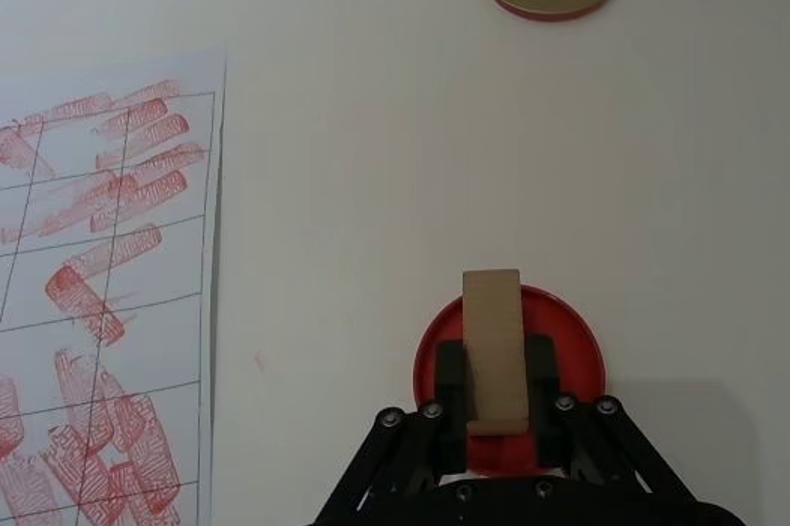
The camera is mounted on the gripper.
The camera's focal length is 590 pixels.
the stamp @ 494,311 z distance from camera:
170 mm
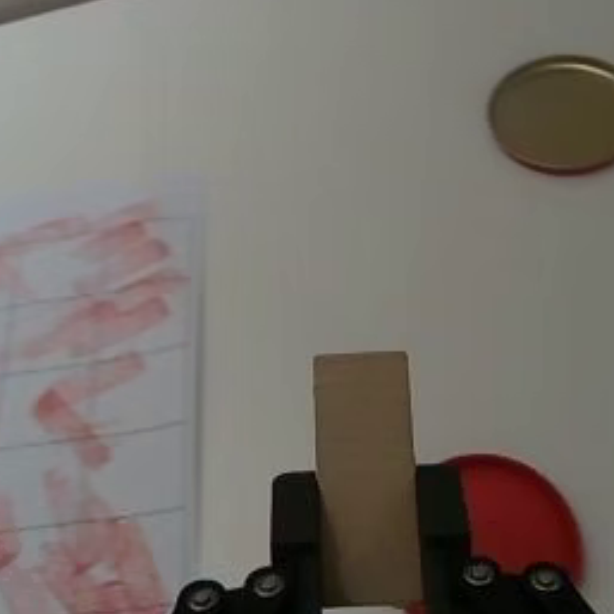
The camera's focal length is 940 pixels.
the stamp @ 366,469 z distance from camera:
168 mm
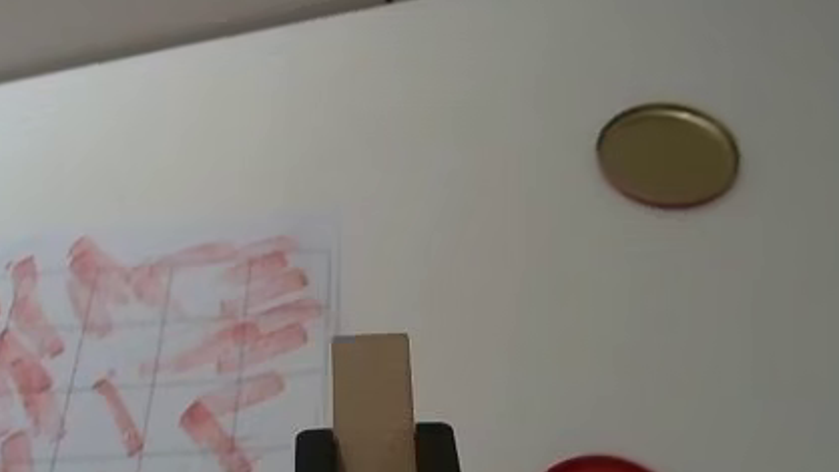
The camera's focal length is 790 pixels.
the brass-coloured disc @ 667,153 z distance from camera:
387 mm
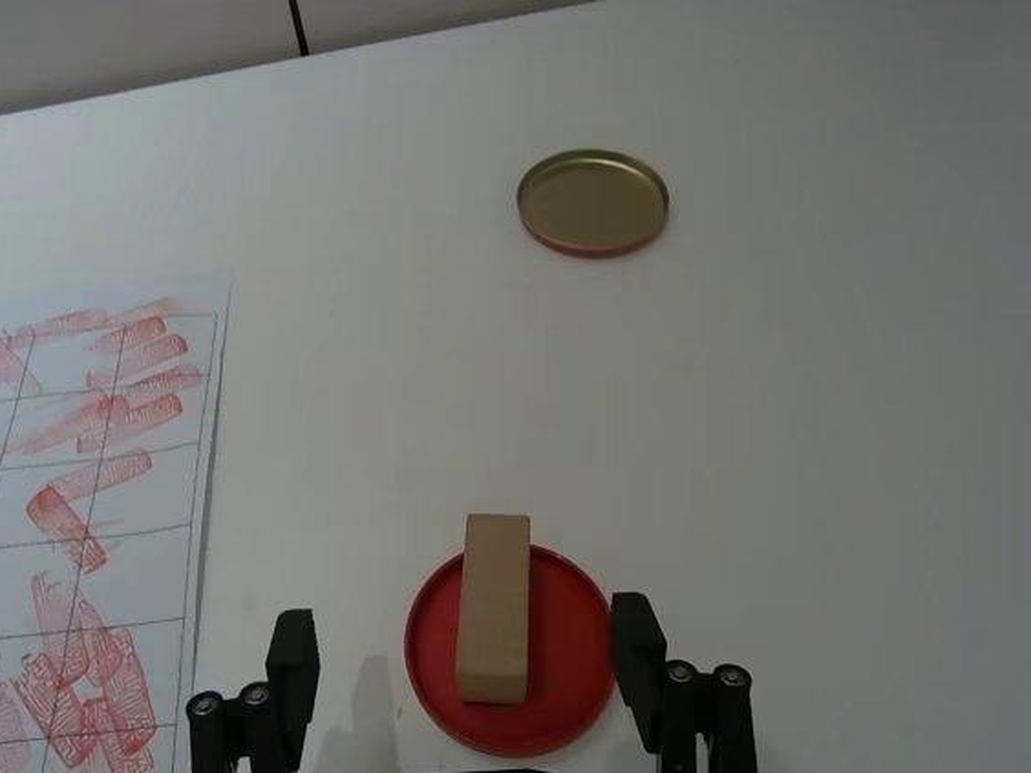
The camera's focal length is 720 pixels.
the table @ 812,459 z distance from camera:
249 mm
